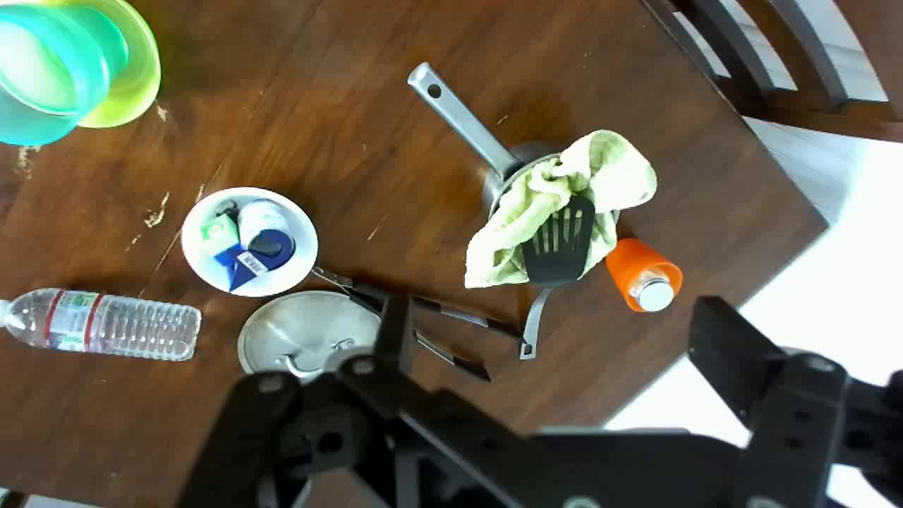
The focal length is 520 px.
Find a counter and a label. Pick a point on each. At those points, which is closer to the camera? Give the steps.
Counter: pixel (381, 183), depth ≈ 59.5 cm
Label: pixel (70, 321), depth ≈ 53.5 cm
Comparison: 53.5 < 59.5
Closer: label
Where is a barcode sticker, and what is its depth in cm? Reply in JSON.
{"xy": [252, 264], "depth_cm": 54.1}
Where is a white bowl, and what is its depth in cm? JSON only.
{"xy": [304, 236], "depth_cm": 57.8}
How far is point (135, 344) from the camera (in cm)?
56.4
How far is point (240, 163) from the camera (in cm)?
54.8
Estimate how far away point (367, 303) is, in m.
0.663
